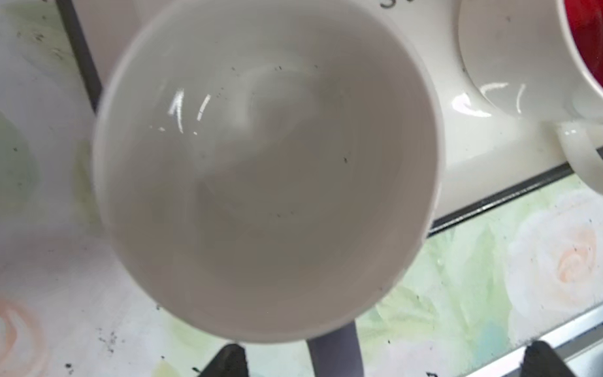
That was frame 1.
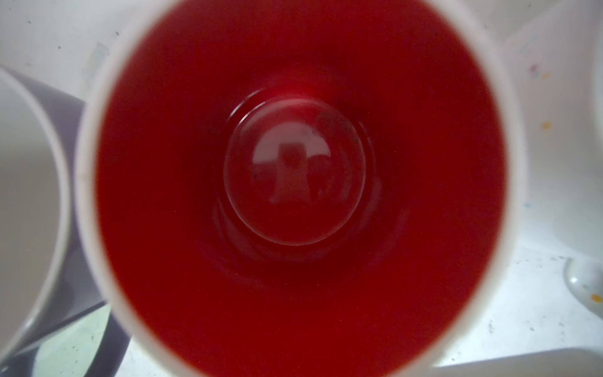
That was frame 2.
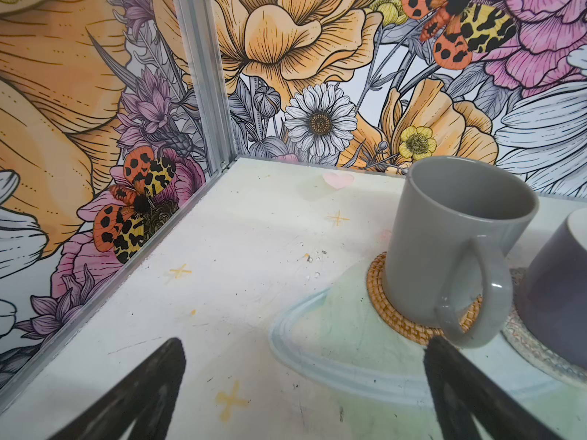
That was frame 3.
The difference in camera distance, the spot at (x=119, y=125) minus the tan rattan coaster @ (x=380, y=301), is 75 mm.
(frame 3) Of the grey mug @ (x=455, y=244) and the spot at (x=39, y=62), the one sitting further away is the spot at (x=39, y=62).
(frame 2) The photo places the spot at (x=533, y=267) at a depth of 143 mm.
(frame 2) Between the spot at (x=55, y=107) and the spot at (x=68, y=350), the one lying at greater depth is the spot at (x=68, y=350).
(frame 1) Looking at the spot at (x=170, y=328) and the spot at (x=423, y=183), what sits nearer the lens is the spot at (x=423, y=183).
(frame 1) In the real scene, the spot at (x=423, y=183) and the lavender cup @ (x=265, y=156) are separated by 92 mm, point to point.
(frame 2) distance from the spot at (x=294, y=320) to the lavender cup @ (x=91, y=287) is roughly 66 mm
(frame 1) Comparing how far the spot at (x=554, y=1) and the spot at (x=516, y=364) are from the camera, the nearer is the spot at (x=554, y=1).
